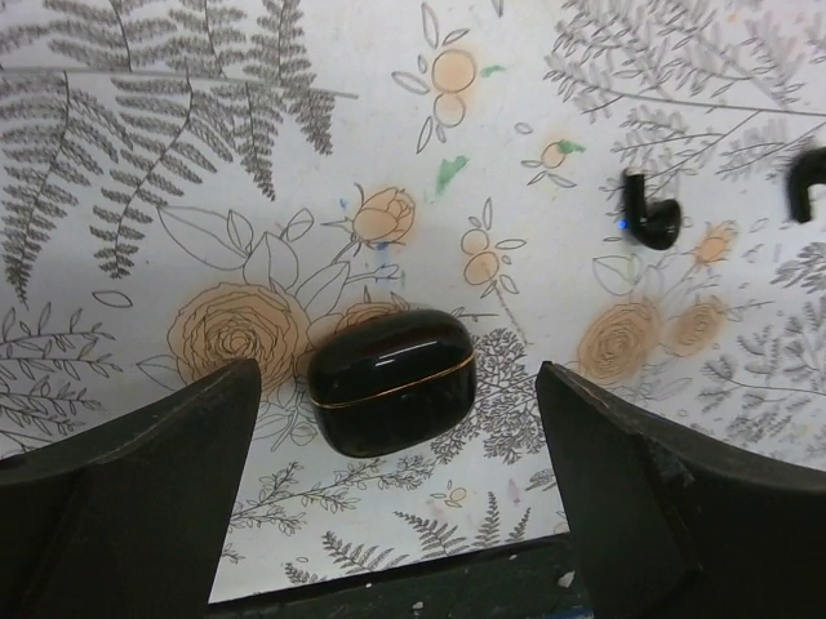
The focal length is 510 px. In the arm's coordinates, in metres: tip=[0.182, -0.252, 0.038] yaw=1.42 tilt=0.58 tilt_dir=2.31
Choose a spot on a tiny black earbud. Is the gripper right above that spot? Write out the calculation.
Tiny black earbud: at (652, 222)
Spot straight below the gripper: (398, 375)
Gap right in the picture ≈ 0.098 m
Gap up in the picture ≈ 0.035 m
Picture right, in the arm's axes = (cos(yaw), sin(yaw)) = (cos(1.42), sin(1.42)) = (0.150, 0.989)
Picture up, in the arm's axes = (-sin(yaw), cos(yaw)) = (-0.989, 0.150)
Move = gap right × picture right + gap up × picture up = 0.098 × (0.150, 0.989) + 0.035 × (-0.989, 0.150) = (-0.020, 0.102) m
Goal = tip + move = (0.182, -0.252) + (-0.020, 0.102) = (0.162, -0.150) m
Length of the move = √((-0.020)² + 0.102²) = 0.104 m
Lined up (within 0.02 m)? 0.104 ≥ 0.02, so no
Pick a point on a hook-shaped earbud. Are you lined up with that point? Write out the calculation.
Hook-shaped earbud: at (807, 170)
Spot straight below the gripper: (398, 375)
Gap right in the picture ≈ 0.172 m
Gap up in the picture ≈ 0.048 m
Picture right, in the arm's axes = (cos(yaw), sin(yaw)) = (cos(1.42), sin(1.42)) = (0.150, 0.989)
Picture up, in the arm's axes = (-sin(yaw), cos(yaw)) = (-0.989, 0.150)
Move = gap right × picture right + gap up × picture up = 0.172 × (0.150, 0.989) + 0.048 × (-0.989, 0.150) = (-0.022, 0.177) m
Goal = tip + move = (0.182, -0.252) + (-0.022, 0.177) = (0.160, -0.075) m
Length of the move = √((-0.022)² + 0.177²) = 0.178 m
Lined up (within 0.02 m)? 0.178 ≥ 0.02, so no
